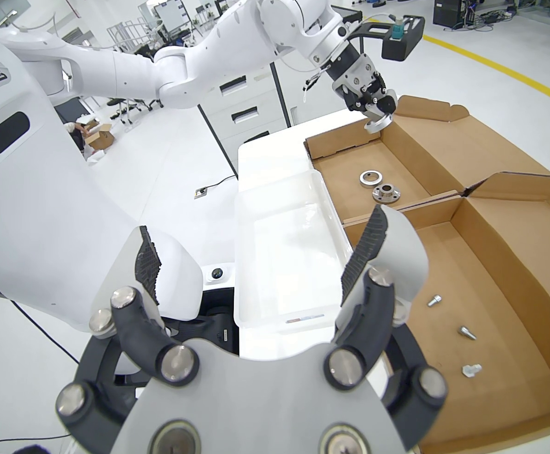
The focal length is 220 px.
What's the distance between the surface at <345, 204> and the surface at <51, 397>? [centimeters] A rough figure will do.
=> 202 cm.
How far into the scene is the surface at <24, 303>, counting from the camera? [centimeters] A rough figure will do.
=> 29 cm.
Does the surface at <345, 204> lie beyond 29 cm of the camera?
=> Yes.
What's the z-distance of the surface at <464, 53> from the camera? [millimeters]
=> 2106 mm.
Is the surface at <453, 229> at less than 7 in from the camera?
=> No.
